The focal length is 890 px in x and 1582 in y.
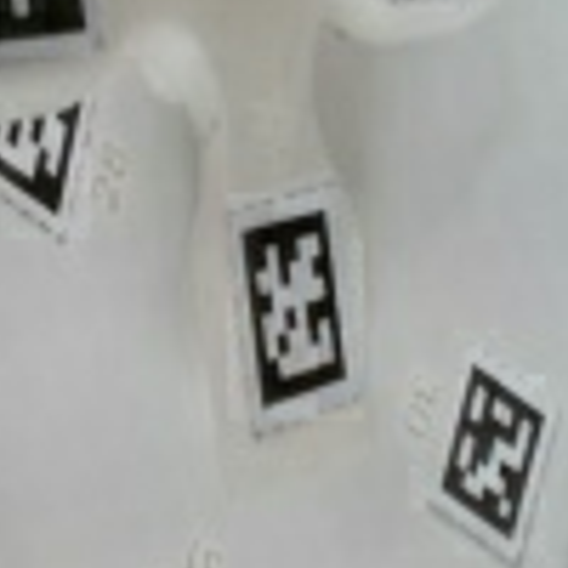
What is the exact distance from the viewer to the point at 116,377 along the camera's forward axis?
22.5 cm

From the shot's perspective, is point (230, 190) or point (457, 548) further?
point (457, 548)

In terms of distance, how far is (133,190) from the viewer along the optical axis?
224mm

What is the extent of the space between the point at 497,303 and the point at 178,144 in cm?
8.5

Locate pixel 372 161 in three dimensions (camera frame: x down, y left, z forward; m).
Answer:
(-0.017, -0.022, 0.229)

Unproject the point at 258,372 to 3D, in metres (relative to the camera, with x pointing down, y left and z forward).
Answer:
(0.010, 0.005, 0.174)

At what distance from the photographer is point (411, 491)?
0.234 meters

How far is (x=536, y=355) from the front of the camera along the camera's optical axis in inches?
9.29

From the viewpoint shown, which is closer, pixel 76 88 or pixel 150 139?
pixel 76 88

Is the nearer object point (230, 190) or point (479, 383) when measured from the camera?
point (230, 190)

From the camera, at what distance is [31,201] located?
0.222 metres

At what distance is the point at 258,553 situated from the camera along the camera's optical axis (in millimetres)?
230

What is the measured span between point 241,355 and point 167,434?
0.195 feet

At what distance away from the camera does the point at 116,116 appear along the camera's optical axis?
0.223 m

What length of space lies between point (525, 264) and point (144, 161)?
9.8 cm

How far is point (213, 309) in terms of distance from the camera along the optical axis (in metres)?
0.178

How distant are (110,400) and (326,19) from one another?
0.257 ft

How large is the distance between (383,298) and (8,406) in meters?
0.097

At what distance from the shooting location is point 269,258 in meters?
0.179

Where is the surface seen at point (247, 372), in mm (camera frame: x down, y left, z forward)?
(10, 7, 173)

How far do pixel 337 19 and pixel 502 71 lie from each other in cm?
5.7
